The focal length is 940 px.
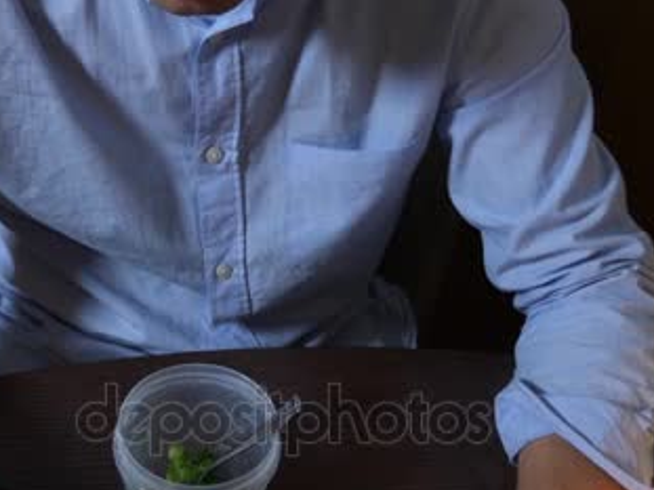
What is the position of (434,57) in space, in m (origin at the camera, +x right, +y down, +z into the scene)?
(0.09, -0.16, 0.83)

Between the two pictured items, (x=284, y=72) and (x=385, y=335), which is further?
(x=385, y=335)

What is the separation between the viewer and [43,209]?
863mm

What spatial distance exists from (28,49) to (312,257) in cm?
32

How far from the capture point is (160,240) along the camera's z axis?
2.89 ft

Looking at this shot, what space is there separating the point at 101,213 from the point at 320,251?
0.21 m

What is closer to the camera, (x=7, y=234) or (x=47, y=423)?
(x=47, y=423)

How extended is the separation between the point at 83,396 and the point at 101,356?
0.25 metres

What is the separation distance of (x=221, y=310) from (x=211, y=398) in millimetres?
227

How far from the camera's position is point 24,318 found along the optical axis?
1.02m

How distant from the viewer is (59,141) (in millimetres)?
807

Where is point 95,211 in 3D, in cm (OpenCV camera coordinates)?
(-21, -3, 85)

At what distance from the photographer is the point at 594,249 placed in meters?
0.86

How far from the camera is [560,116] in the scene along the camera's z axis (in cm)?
85

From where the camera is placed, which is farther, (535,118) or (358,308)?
(358,308)

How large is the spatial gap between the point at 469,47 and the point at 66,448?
48 centimetres

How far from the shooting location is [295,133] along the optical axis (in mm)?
842

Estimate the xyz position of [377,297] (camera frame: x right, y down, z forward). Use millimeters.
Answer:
(59, 62, 1095)

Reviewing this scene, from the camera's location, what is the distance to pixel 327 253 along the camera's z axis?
909 mm

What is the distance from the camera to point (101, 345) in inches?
39.6

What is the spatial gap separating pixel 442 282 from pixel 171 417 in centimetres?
65
